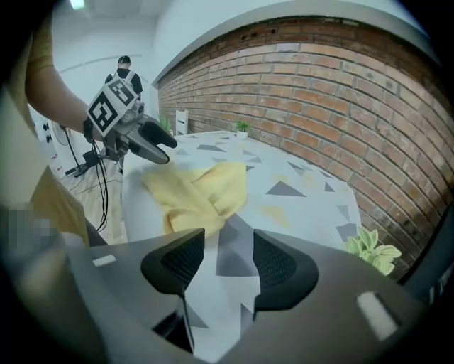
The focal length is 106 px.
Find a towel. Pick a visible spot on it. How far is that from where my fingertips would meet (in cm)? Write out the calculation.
Where the fingertips would meet: pixel (221, 227), depth ≈ 10.7 cm
Towel: pixel (199, 190), depth ≈ 20.7 cm
Ahead = object depth − fingertip depth = 20.7 − 10.7 = 10.0 cm
Right of the fingertips ≈ -5.0 cm
Down from the fingertips ≈ -2.6 cm
Straight-line distance = √(ahead² + right² + down²) = √(10.0² + (-5.0)² + (-2.6)²) = 11.5 cm
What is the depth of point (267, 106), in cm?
46.4
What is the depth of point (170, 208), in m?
0.167
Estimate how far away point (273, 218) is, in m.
0.173
